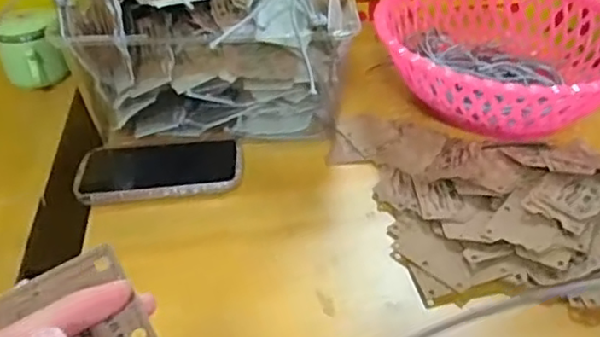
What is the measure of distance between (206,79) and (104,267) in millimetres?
430

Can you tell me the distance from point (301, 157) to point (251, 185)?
0.07m

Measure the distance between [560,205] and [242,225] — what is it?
0.29 metres

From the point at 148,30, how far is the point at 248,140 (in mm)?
157

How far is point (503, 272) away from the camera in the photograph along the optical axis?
0.54 meters

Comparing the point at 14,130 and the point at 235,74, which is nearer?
the point at 235,74

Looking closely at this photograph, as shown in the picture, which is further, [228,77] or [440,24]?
[440,24]

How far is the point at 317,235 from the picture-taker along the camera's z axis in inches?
23.74

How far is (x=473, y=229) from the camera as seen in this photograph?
0.57 meters

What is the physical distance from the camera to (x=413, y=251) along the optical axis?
571 millimetres

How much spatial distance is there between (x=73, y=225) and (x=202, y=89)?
18.2cm

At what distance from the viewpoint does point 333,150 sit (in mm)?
697

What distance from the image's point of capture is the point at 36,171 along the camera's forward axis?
0.77 meters

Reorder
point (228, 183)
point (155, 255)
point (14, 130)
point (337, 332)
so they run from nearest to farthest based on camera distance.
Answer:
point (337, 332), point (155, 255), point (228, 183), point (14, 130)

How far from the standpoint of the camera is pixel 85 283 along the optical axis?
247 mm

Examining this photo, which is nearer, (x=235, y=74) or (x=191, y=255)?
(x=191, y=255)

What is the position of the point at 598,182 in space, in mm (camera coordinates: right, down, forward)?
(292, 14, 597)

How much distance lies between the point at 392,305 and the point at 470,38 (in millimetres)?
460

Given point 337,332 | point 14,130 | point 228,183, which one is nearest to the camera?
point 337,332

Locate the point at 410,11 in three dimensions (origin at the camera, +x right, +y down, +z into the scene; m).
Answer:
(0.147, -0.208, 0.818)

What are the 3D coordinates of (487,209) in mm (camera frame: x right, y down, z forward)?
(178, 39, 590)

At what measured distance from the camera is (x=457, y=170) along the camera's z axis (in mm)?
634

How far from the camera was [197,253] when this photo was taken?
0.58 meters
